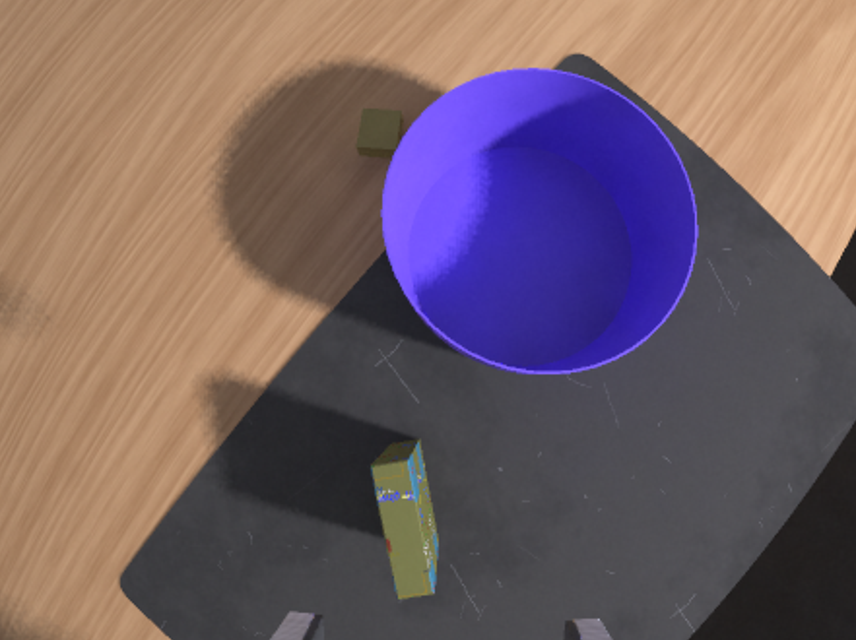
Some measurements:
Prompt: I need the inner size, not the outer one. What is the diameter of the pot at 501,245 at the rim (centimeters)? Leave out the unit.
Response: 16.3

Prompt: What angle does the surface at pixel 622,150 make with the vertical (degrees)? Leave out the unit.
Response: 2

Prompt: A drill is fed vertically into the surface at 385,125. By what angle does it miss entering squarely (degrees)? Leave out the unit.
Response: 0

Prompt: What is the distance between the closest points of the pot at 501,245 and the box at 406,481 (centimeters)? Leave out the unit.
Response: 5.9

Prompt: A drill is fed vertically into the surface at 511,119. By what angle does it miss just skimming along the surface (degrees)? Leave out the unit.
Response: 3

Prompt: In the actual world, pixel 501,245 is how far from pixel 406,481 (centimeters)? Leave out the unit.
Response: 18.2

